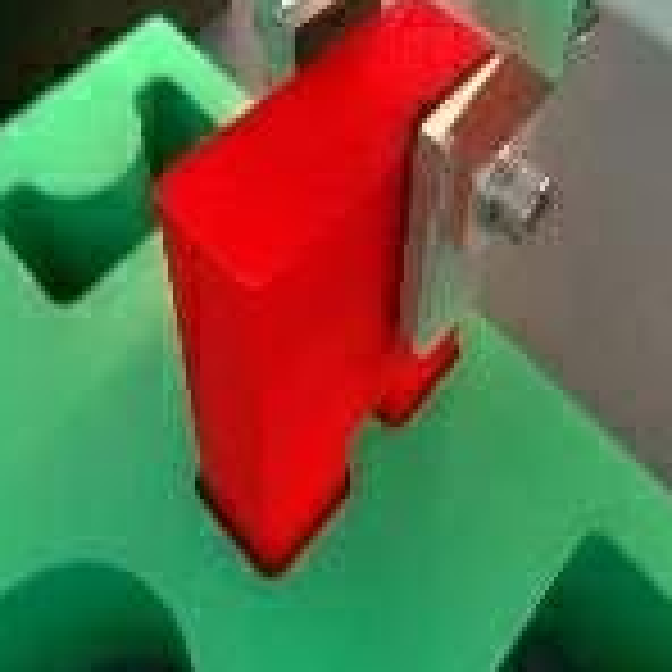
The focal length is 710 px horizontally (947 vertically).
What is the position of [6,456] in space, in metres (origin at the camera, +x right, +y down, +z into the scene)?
(-0.075, 0.021, 0.160)

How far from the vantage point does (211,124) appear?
213 millimetres

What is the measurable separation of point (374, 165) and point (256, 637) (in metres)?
0.075

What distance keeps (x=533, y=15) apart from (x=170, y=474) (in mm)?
103

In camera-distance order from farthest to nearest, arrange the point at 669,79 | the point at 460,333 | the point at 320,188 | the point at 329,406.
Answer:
the point at 669,79 > the point at 460,333 > the point at 329,406 > the point at 320,188

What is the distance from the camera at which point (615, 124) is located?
0.294 m

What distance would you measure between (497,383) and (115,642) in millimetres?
107

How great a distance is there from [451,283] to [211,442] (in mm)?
52

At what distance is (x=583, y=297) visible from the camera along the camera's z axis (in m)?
0.253

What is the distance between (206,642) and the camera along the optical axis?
0.143 m

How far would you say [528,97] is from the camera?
0.381 ft

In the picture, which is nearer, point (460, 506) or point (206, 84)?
point (460, 506)

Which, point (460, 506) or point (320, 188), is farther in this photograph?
point (460, 506)

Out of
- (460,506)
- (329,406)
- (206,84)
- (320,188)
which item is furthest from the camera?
(206,84)

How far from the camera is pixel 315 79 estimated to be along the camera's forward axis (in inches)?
5.10

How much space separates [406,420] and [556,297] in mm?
107

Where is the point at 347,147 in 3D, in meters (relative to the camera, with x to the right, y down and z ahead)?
(0.002, -0.024, 0.121)

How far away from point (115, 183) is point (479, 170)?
120mm

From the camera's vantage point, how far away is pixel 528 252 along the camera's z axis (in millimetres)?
261

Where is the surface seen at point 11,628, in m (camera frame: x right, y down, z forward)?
(-0.071, 0.048, 0.151)

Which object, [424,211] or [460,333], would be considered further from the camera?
[460,333]

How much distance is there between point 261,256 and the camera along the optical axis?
10.9cm

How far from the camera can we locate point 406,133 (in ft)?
0.403
